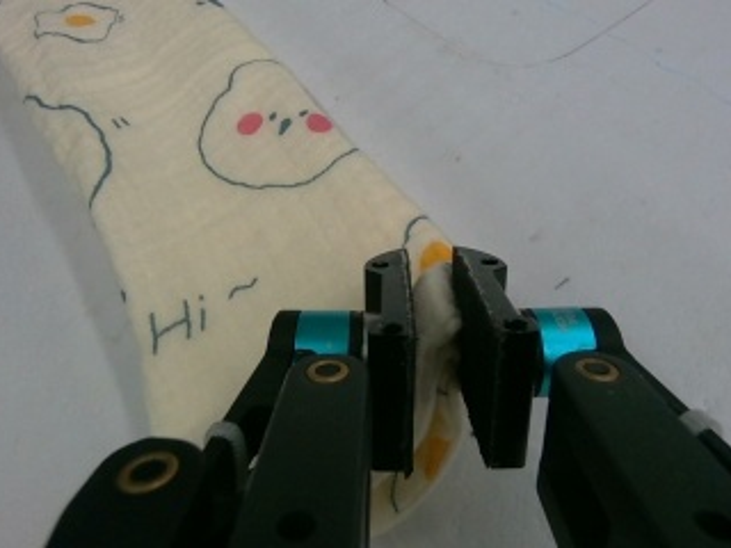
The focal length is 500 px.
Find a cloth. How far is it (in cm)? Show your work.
Location: (245, 208)
Endpoints: (122, 287), (377, 169)
Size in pixels = sqrt((377 - 122)**2 + (287 - 169)**2) = 281 px
True size ~ 7.8 cm
Depth = focal length * true size / size in pixels = 500 * 7.8 / 281 = 13.9 cm
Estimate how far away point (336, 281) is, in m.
0.115
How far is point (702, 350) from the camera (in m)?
0.111
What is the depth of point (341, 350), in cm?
8.1
